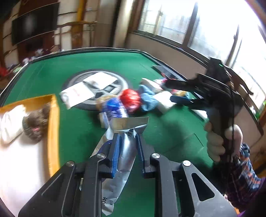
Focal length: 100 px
Along the camera's viewing axis, the blue cloth seen at 148,100 is 24.7 cm out.
Straight-line distance, point 182,85 to the blue cloth seen at 148,100: 9.9 cm.
The depth at the red bag seen at 130,100 is 23.7 cm.
The depth of point 200,108 is 19.2 cm.
Between the green table seen at 79,133 and point 134,44, the one closer to the camera is the green table seen at 79,133.
